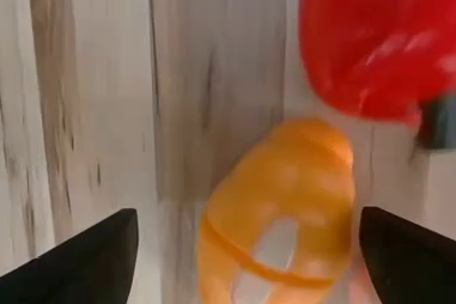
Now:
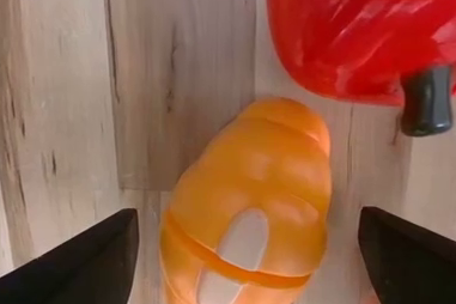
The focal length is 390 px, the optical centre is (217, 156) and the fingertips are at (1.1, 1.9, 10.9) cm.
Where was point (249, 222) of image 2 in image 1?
[279, 229]
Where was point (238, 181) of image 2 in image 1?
[269, 192]
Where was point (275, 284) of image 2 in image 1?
[303, 285]
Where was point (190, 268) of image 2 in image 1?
[226, 269]
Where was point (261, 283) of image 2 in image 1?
[290, 284]
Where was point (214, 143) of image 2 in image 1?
[246, 157]
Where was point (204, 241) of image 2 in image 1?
[239, 245]
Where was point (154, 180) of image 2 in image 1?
[190, 189]
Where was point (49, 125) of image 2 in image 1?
[96, 139]
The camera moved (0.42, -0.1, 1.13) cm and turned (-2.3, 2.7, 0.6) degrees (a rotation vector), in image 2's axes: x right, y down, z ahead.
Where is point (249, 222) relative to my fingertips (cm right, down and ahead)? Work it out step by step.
In image 1: (279, 229)
Lens distortion: small
Without the rotation = (279, 229) rotated by (2.3, -2.7, -0.6) degrees = (261, 212)
Parallax in x = 261 - 249 = 12 px
Pixels from centre = 261 - 217 = 44 px
Depth = (focal length * move right - pixels from centre * move ahead) / parallax = (390 * 0.42 - 44 * 1.13) / 12 = (163.8 - 49.72) / 12 = 114.08 / 12 = 9.5 cm
Right of the camera = (x - centre x) * depth / focal length = (249 - 217) * 9.5 / 390 = 0.8 cm
Down from the camera = (y - centre y) * depth / focal length = (222 - 156) * 9.5 / 390 = 1.6 cm
Offset = (right, down, depth) - fingertips = (0.8, 1.6, 9.5) - (1.1, 1.9, 10.9) = (-0.3, -0.3, -1.4) cm
Between the fingers? yes
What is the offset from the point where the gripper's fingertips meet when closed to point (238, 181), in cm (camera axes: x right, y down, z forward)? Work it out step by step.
In image 1: (269, 192)
Lens distortion: small, but the point shifts too little to triangulate reliably
Estimated depth ~ 8.9 cm
Right of the camera = (x - centre x) * depth / focal length = (238 - 217) * 8.9 / 390 = 0.5 cm
Down from the camera = (y - centre y) * depth / focal length = (181 - 156) * 8.9 / 390 = 0.6 cm
Offset = (right, down, depth) - fingertips = (0.5, 0.6, 8.9) - (1.1, 1.9, 10.9) = (-0.6, -1.3, -2.0) cm
Between the fingers? no
